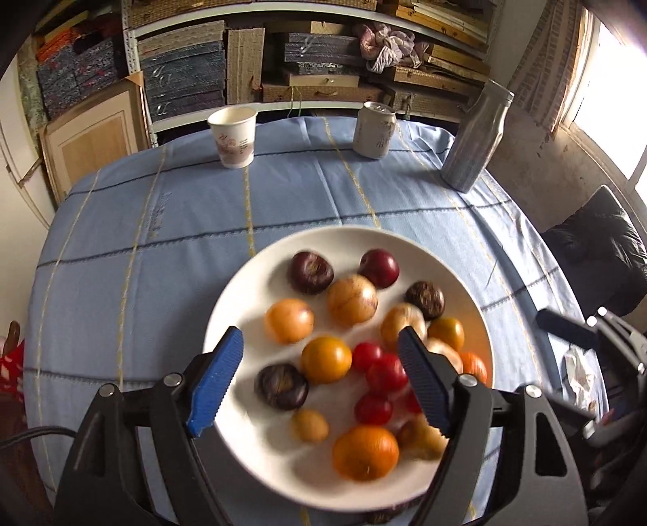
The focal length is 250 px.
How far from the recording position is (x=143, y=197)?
0.299 metres

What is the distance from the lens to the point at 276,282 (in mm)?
228

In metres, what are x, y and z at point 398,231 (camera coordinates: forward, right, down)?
(0.305, 0.101, -0.046)

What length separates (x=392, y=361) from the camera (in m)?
0.160

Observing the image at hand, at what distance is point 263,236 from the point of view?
27.8cm

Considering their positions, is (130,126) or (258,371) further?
(130,126)

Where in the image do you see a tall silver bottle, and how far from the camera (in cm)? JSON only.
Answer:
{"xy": [475, 138], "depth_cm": 30.2}

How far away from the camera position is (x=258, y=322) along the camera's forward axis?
210mm

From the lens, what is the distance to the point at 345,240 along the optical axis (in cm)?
25.0

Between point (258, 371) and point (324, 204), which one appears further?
point (324, 204)

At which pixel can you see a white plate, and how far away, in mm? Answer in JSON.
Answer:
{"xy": [243, 291], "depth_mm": 205}

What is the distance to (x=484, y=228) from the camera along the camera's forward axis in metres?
0.334

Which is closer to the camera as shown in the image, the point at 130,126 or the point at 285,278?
the point at 285,278

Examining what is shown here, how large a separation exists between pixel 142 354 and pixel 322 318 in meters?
0.182

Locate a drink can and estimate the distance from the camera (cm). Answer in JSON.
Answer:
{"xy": [374, 130], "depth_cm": 34.6}

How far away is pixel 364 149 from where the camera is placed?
1.246ft

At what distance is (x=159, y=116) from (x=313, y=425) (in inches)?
52.12

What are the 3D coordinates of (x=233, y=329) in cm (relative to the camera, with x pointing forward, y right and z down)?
(11.1, -4.1, 2.9)

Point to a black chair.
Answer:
(599, 251)

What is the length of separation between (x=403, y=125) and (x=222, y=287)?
48.4 cm

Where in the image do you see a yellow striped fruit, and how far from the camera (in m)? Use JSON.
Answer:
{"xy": [352, 300], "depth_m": 0.196}

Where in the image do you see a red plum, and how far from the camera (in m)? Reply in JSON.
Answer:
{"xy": [379, 267], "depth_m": 0.220}

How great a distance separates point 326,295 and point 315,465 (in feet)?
0.504
